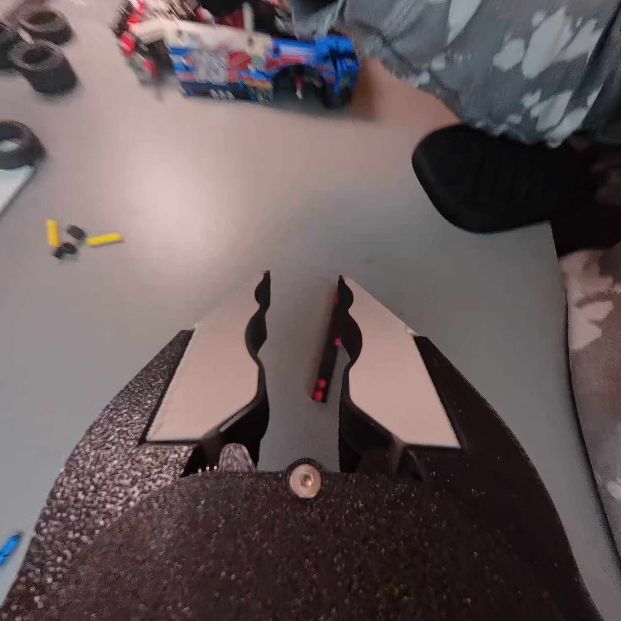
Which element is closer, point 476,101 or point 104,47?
point 476,101

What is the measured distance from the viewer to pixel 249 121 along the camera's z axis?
0.911 ft

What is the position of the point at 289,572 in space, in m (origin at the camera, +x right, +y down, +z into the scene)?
(-0.003, 0.039, 0.042)

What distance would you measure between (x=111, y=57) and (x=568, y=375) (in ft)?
1.760

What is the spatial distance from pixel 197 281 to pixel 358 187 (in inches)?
6.92

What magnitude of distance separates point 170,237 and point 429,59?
23.4 cm

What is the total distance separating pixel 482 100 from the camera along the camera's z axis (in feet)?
0.718

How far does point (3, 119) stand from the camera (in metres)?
0.242

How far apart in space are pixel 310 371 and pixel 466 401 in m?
0.136

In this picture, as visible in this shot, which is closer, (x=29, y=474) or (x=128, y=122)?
(x=29, y=474)

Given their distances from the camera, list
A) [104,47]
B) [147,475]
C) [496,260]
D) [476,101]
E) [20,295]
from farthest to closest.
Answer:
[104,47] → [496,260] → [476,101] → [20,295] → [147,475]

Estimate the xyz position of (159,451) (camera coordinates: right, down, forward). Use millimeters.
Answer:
(-33, 31, 60)

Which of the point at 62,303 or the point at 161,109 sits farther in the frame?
the point at 161,109

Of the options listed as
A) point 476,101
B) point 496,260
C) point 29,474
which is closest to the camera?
point 29,474

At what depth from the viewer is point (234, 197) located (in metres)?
0.244

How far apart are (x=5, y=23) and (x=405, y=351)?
0.464 m

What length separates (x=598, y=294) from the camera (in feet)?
0.758

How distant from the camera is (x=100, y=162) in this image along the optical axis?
0.239 meters

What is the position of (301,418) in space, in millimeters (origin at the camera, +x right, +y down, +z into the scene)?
(-7, 74, 189)

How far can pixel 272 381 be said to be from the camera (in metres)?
0.195

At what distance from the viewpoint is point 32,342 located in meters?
0.184

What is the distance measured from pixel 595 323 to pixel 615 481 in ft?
0.363

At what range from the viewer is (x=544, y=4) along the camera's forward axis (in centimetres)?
17.0
